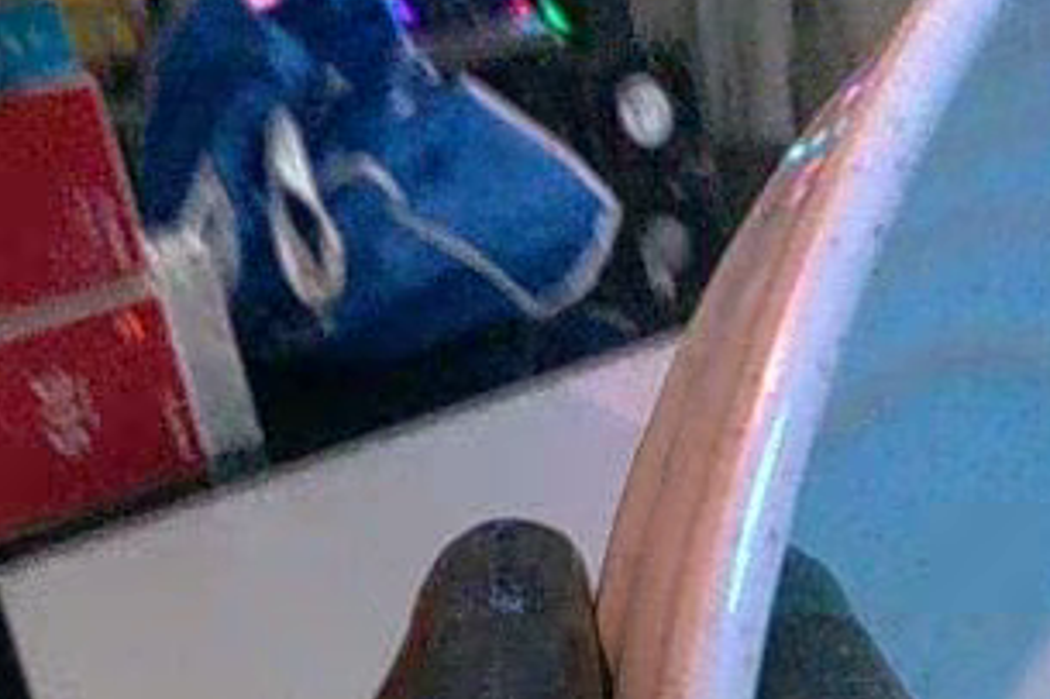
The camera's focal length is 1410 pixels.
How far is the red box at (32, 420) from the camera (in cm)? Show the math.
Real span ≈ 10.2 cm
Edges: (8, 338), (62, 519)
Span in the image = √((62 - 8)² + (519 - 338)²) = 189 px
Depth = focal length · real span / span in the image = 1410 · 10.2 / 189 = 76.1 cm
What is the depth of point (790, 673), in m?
0.070
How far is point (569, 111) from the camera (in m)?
1.139
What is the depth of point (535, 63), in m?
1.137
